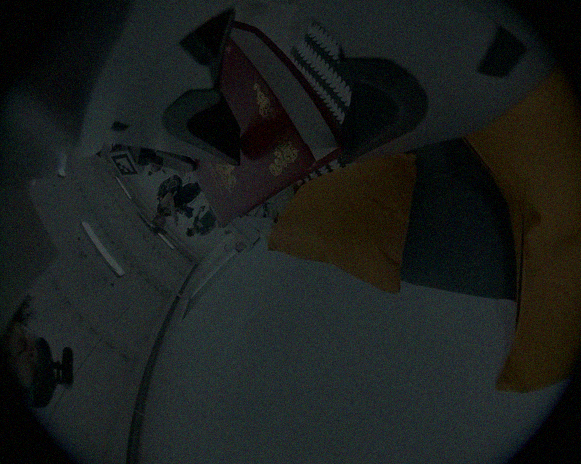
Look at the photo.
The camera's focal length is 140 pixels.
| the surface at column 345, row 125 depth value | 2.8 inches |
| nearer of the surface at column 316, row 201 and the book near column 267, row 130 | the book near column 267, row 130 |
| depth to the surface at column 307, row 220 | 16.4 inches |
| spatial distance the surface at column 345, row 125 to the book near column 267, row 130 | 2.0 inches |
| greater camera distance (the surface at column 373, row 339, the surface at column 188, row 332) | the surface at column 188, row 332 |
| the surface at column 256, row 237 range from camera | 56.2 inches |
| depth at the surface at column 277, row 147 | 2.9 inches |
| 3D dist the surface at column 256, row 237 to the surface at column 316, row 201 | 42.9 inches |
